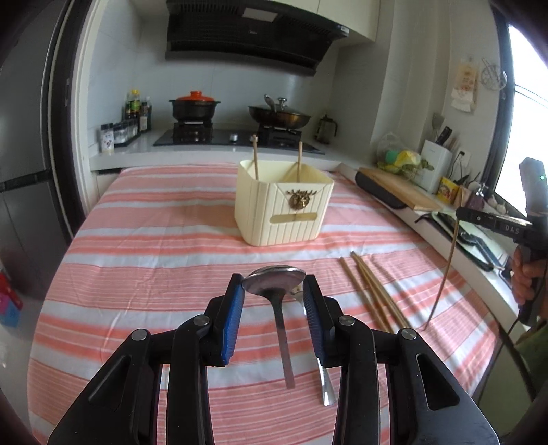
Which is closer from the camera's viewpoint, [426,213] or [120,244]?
[120,244]

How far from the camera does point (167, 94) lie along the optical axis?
0.939 metres

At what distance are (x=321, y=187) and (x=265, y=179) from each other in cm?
13.6

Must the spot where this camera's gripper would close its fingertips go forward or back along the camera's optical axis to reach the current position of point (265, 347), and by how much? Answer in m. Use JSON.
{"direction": "forward", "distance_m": 0.095}

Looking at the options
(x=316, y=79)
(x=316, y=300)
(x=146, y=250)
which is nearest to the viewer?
(x=316, y=300)

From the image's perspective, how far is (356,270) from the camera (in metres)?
0.372

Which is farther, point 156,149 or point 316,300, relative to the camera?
point 156,149

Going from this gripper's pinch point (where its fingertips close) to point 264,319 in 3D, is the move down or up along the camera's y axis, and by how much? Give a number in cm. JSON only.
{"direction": "down", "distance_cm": 8.7}

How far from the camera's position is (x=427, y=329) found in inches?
10.15

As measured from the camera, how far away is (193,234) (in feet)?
1.232

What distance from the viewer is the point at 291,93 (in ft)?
3.800

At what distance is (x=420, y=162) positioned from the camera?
2.794ft

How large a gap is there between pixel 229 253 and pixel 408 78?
1279mm

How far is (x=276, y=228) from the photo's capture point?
37.6cm

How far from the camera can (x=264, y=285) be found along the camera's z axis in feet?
0.384

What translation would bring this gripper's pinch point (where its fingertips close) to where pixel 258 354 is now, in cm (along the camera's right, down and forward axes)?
(-1.6, 11.5, 8.6)

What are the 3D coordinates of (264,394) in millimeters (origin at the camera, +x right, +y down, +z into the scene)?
(-8, 179, 173)

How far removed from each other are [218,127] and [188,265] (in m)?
1.084

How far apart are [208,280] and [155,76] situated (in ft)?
4.027

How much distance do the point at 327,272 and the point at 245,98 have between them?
3.829ft

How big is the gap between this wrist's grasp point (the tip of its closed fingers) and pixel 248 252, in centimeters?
24.2

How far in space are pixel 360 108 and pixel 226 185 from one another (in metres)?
0.926

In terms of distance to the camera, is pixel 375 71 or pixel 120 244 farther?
pixel 375 71

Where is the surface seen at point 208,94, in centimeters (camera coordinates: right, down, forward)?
(-37.3, -77.2, 102.6)

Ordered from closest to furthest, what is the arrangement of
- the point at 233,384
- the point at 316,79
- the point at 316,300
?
1. the point at 316,300
2. the point at 233,384
3. the point at 316,79

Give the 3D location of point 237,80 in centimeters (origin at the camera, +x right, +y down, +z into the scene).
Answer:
(-20.5, -86.6, 102.6)

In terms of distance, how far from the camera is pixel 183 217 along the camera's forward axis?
41.6cm
